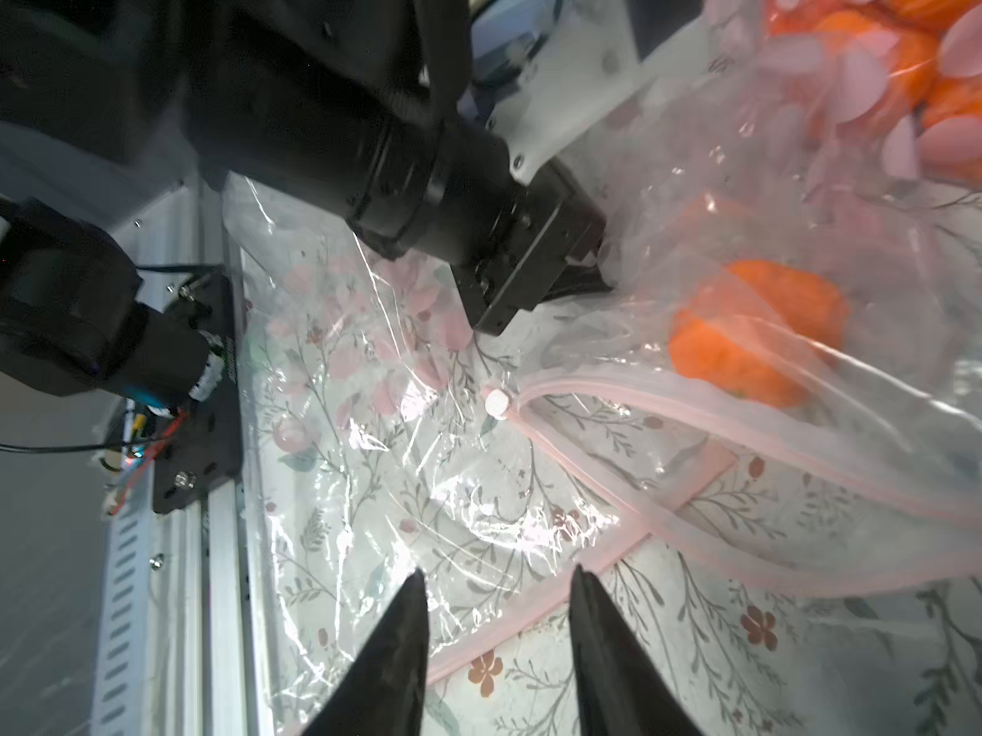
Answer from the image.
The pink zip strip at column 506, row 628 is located 12.6cm from the end effector's fingertips.
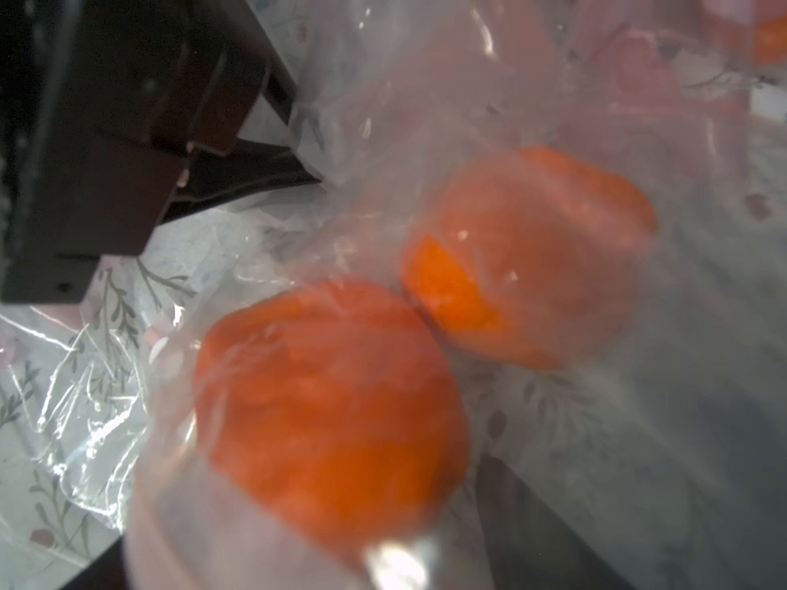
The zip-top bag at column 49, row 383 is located 14.2cm from the end effector's fingertips.
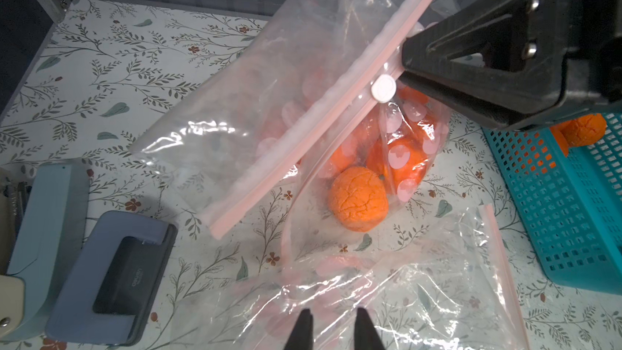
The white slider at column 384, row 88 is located 11.3cm from the end effector's fingertips.
